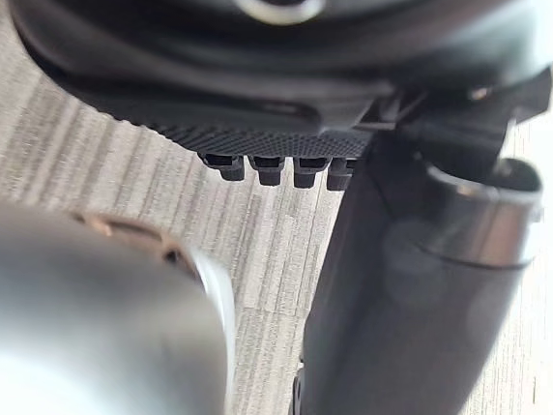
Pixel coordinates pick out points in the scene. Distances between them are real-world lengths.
What is the Euclidean distance between the point at (87, 338) and the point at (117, 291)?
Best guess: 26 mm.
How far is the point at (322, 335) from where the picture was taken?
64 mm.
Tell me: the point at (87, 338) or the point at (358, 83), which is nearer the camera?
The point at (358, 83), by the look of it.
Next: the point at (251, 292) or the point at (380, 395), which is closer to the camera?
It's the point at (380, 395).
Depth to the point at (14, 296), please.
Estimated at 73 mm.
What's the depth of the point at (117, 291) in this frame?
It's about 102 mm away.
